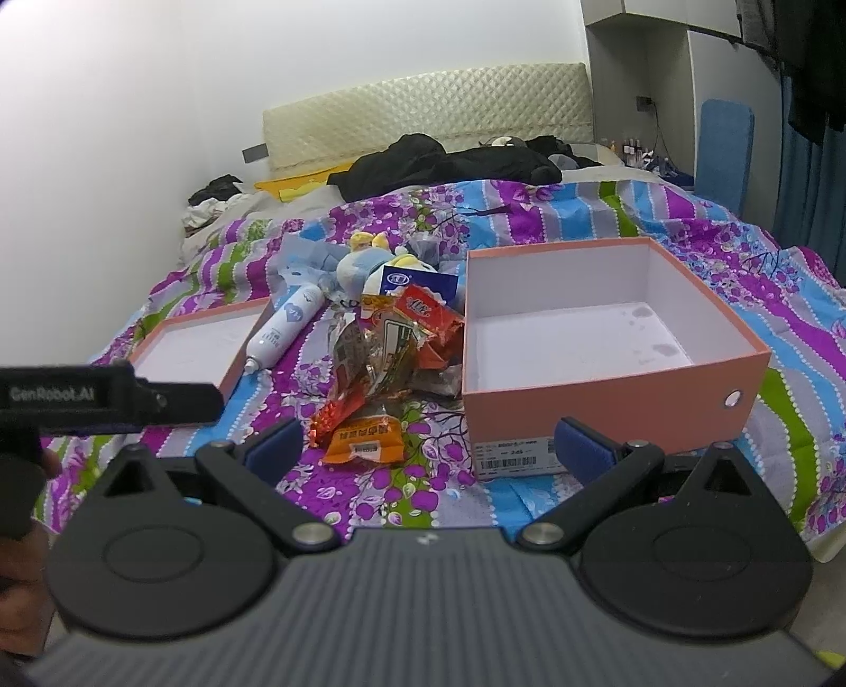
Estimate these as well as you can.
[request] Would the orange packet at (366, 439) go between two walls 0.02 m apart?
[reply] Nope
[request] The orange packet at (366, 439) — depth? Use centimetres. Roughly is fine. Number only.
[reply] 42
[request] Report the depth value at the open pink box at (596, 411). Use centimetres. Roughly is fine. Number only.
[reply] 31
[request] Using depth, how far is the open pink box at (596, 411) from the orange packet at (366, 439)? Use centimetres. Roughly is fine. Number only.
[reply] 24
